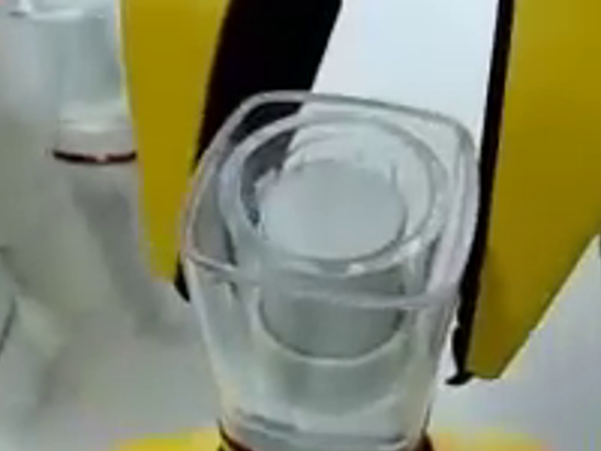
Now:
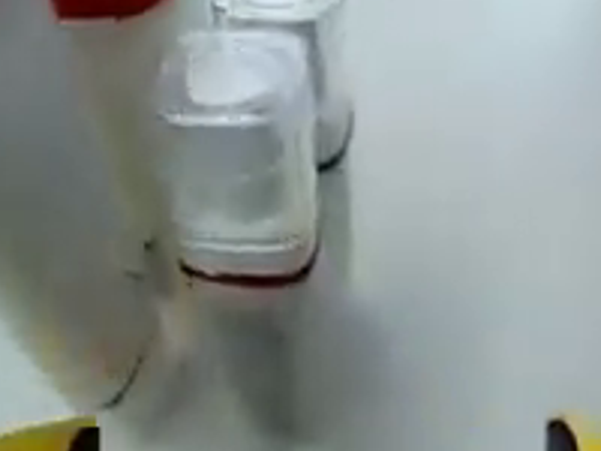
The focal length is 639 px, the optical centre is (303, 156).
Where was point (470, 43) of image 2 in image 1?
[366, 42]
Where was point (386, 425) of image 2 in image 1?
hidden
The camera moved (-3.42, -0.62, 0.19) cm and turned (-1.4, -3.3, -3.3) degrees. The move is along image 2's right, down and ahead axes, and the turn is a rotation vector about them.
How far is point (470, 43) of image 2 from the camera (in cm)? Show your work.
Match in image 1: (366, 42)
Lens distortion: too large to triangulate
Depth ≈ 34.6 cm
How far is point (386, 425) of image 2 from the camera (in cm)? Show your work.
Match in image 1: hidden, so can't triangulate
Depth ≈ 18.3 cm
